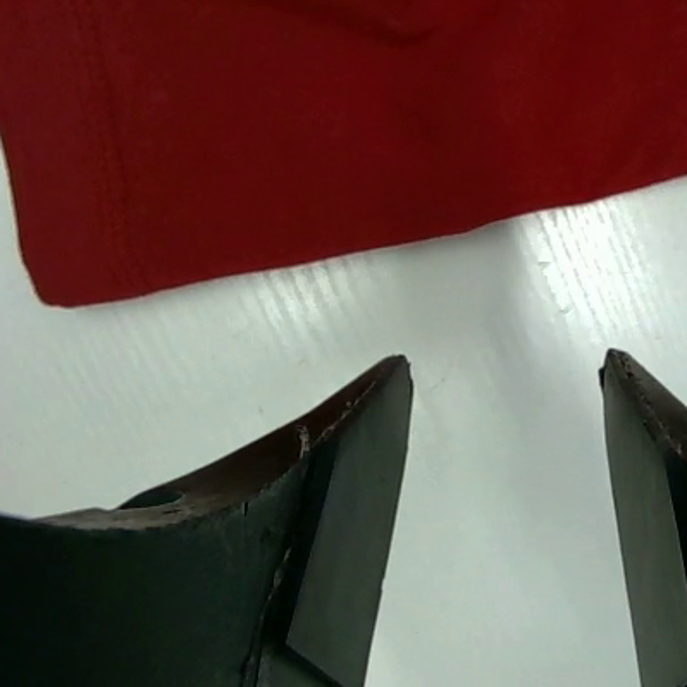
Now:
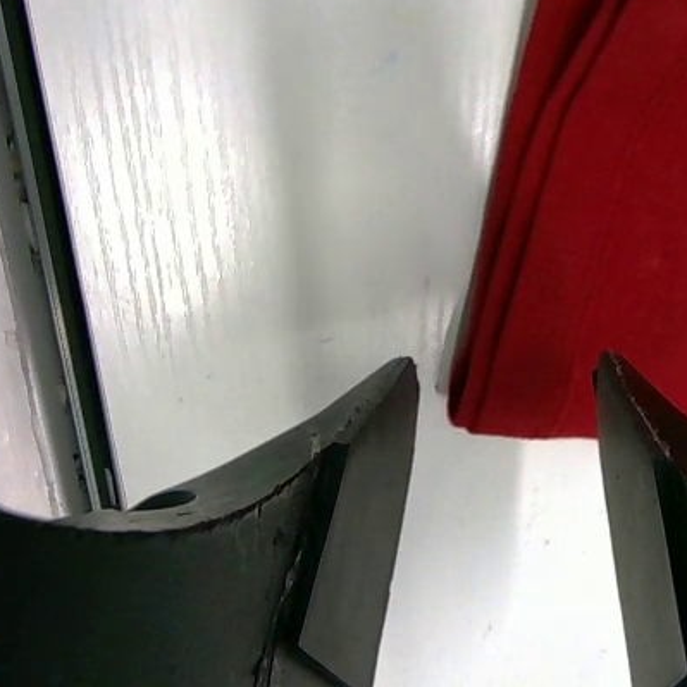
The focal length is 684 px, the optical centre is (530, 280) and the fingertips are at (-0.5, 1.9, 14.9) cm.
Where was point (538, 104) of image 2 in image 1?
out of view
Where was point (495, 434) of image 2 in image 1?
[89, 303]
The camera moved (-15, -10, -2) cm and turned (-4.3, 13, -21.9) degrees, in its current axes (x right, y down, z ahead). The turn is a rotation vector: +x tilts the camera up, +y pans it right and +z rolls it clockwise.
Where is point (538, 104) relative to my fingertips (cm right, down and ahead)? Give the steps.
Same point in image 1: out of view, so can't triangulate
Estimated depth ≈ 15.4 cm
Right of the camera = (x - centre x) * depth / focal length = (538 - 530) * 15.4 / 684 = 0.2 cm
Down from the camera = (y - centre y) * depth / focal length = (104 - 280) * 15.4 / 684 = -4.0 cm
Offset = (right, down, depth) - fingertips = (0.2, -4.0, 15.4) - (-0.5, 1.9, 14.9) = (0.7, -5.9, 0.5) cm
Between the fingers? no
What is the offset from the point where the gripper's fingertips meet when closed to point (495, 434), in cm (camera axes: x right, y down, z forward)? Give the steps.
Same point in image 1: (89, 303)
Lens distortion: small
Corrected for the turn = (89, 303) rotated by (4.3, -13, 21.9) degrees = (-135, 17)
Parallax in x = -135 - 495 = -630 px
Pixels from centre = -135 - 530 = -665 px
Depth = (focal length * move right - pixels from centre * move ahead) / parallax = (684 * (-15) - (-665) * (-2)) / (-630) = (-10260 - 1330) / (-630) = -11590 / (-630) = 18.4 cm
Right of the camera = (x - centre x) * depth / focal length = (495 - 530) * 18.4 / 684 = -0.9 cm
Down from the camera = (y - centre y) * depth / focal length = (434 - 280) * 18.4 / 684 = 4.1 cm
Offset = (right, down, depth) - fingertips = (-0.9, 4.1, 18.4) - (-0.5, 1.9, 14.9) = (-0.4, 2.2, 3.5) cm
Between the fingers? no
